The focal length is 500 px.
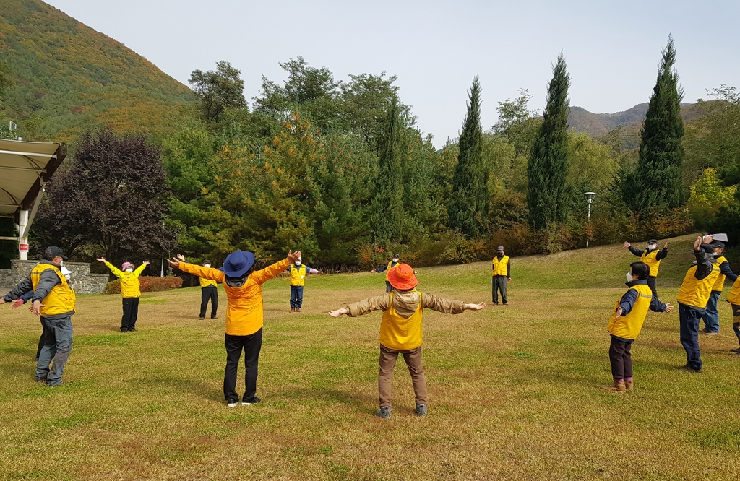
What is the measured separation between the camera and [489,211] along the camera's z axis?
3834 cm

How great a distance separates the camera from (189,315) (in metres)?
18.6

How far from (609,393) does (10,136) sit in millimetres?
56432

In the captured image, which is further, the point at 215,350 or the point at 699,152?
the point at 699,152

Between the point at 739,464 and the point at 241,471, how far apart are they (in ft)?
16.5

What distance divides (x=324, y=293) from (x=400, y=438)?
2235 cm

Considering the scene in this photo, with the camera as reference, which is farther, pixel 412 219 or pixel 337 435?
pixel 412 219

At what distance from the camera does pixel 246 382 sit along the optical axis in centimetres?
736

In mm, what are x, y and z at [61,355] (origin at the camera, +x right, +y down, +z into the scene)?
(-5171, 1934, 8406)

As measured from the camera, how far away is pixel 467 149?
3822 cm

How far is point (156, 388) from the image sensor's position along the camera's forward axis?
8211 millimetres

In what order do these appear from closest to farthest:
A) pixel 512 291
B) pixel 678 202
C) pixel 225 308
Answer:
pixel 225 308 < pixel 512 291 < pixel 678 202

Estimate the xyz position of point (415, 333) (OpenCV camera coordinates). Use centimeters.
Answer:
(62, 125, 676)

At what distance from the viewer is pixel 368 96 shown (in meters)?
60.1

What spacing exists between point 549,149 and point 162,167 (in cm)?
3004

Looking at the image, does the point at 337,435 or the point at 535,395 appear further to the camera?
the point at 535,395

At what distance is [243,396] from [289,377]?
5.35 ft

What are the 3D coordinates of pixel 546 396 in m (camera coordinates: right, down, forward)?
(2.64, 2.34, 7.48)

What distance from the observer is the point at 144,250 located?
1494 inches

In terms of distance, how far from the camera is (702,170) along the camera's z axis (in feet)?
119

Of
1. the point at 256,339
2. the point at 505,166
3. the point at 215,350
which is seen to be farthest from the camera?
the point at 505,166

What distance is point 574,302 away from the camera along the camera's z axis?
18219 mm

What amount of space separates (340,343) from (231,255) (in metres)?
5.37
